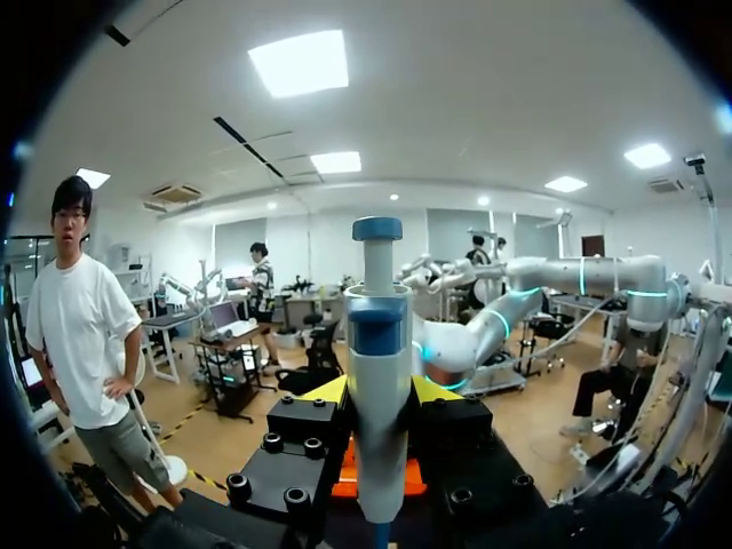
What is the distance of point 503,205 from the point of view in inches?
181.30

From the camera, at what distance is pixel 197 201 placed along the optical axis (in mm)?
3318

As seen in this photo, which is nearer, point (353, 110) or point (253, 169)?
point (353, 110)

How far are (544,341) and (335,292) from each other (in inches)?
147.79

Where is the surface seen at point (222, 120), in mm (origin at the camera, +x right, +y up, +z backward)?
(-1344, 1435, -1407)

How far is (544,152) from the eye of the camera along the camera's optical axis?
6.931 ft

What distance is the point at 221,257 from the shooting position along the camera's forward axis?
16.460 ft

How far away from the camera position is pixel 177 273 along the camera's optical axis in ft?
13.150

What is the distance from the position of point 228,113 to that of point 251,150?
785mm

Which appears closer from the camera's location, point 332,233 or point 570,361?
point 570,361

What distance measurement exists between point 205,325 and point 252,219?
3489mm

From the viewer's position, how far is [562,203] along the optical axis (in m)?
3.783

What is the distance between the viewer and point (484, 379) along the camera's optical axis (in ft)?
6.613

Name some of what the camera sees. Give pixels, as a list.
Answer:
- blue-and-white plastic pipette (378,344)

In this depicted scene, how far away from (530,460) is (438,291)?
1.456 m

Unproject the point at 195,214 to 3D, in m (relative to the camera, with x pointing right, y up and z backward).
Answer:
(-3.550, 1.397, -3.587)

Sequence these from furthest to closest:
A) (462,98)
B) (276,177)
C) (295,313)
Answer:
(295,313), (276,177), (462,98)

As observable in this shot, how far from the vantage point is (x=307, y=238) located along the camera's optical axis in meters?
5.030
